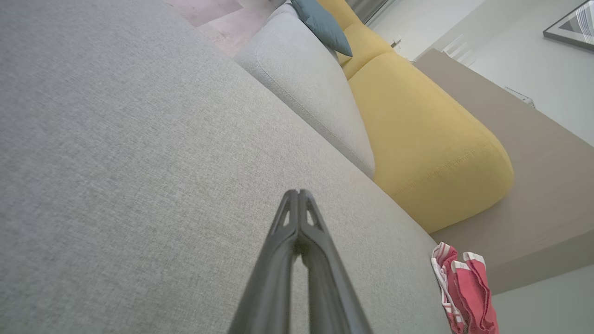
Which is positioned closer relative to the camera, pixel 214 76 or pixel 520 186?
pixel 214 76

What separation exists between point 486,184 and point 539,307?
0.42 meters

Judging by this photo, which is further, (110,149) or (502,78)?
(502,78)

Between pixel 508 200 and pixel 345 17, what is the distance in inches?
94.96

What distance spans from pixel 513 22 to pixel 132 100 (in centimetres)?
231.0

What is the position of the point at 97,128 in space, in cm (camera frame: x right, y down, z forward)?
(-14.1, -3.5, 15.5)

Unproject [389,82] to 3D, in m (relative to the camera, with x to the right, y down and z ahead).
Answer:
(0.471, -0.485, 1.151)

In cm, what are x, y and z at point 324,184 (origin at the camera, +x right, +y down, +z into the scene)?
(4.0, 1.1, 33.1)

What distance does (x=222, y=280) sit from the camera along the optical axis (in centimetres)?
16.3

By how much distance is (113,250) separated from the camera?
5.06 inches

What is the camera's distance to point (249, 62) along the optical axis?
56.9cm

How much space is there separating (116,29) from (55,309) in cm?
25.5

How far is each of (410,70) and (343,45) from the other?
64.4 centimetres

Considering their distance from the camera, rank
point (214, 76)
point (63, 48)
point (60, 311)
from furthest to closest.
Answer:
point (214, 76) → point (63, 48) → point (60, 311)

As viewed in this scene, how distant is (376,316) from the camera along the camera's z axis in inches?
10.11

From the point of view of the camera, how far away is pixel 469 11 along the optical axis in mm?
1473

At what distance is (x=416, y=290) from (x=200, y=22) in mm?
1499

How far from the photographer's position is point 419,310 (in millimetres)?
329

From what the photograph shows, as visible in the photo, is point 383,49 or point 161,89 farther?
point 383,49

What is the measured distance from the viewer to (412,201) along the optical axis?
0.75 meters

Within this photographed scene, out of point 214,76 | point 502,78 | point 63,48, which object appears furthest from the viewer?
point 502,78

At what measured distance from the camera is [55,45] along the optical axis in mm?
166

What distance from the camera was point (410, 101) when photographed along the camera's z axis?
3.068ft
